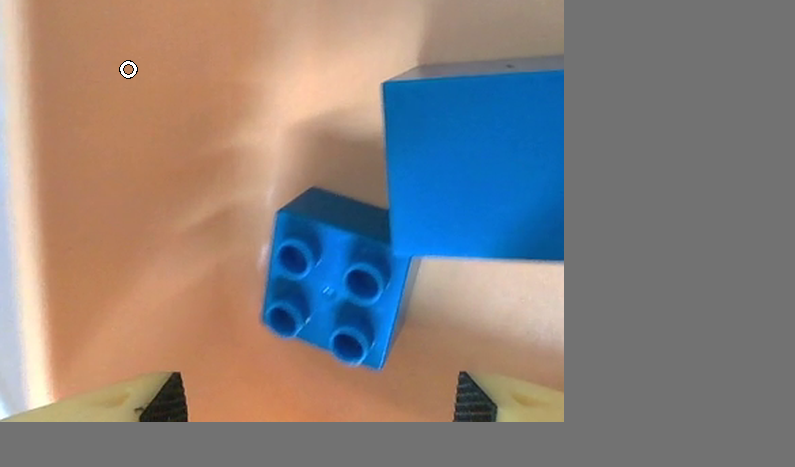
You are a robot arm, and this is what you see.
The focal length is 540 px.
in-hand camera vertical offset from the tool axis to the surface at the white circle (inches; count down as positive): -2
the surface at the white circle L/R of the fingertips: left
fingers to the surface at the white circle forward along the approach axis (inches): 1
